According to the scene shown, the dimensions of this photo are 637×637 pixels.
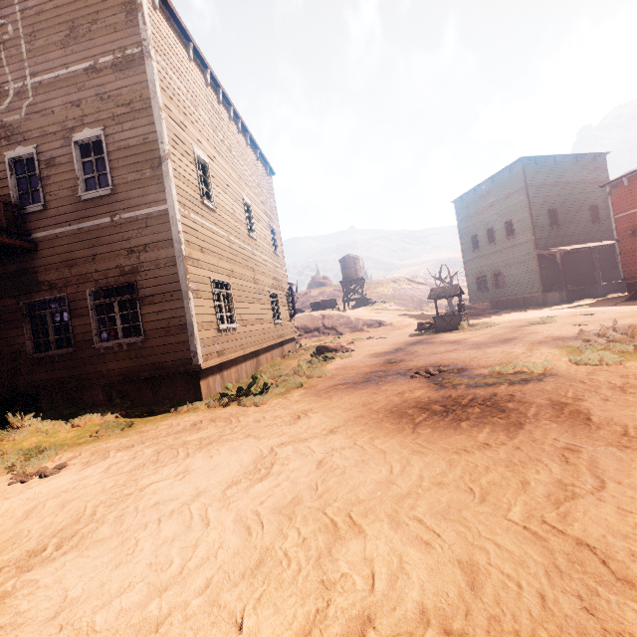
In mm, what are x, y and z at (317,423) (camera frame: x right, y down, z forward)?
(-24, 1701, 5160)

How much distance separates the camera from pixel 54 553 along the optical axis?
2.75 m

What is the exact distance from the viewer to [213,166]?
10.8m

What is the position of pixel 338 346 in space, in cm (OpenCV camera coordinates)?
(94, 131, 1467)

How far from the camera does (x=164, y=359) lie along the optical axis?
26.3ft

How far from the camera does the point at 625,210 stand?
1897 cm

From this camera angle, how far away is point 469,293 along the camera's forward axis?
3134 cm

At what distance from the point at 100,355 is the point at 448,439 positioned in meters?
8.50

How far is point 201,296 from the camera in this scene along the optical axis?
8562mm

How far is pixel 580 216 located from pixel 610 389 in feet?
89.3

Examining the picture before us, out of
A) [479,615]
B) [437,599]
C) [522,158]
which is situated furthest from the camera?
[522,158]

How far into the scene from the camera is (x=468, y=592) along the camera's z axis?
180 centimetres

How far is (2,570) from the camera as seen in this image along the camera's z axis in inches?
103

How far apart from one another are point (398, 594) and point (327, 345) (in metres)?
12.7

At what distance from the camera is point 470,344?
1086cm

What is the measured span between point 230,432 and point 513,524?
431 cm

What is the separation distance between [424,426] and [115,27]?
1160cm

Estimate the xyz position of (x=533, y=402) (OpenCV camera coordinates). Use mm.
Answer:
(3076, 1201, 4547)

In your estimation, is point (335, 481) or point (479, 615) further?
point (335, 481)

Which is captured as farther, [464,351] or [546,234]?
[546,234]

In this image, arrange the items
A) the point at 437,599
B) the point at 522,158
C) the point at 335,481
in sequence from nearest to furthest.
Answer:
the point at 437,599 → the point at 335,481 → the point at 522,158

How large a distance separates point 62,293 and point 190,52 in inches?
335

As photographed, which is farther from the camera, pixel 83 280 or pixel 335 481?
pixel 83 280
